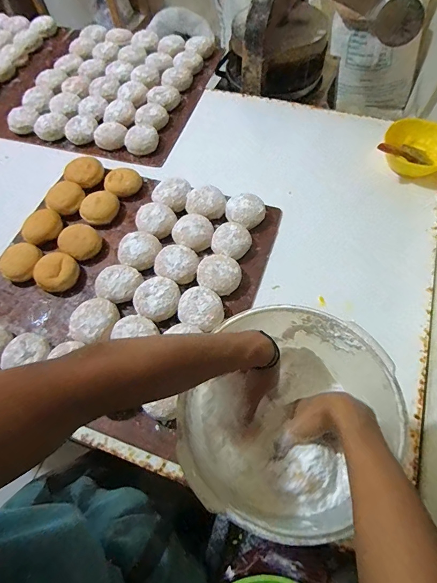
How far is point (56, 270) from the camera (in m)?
0.721
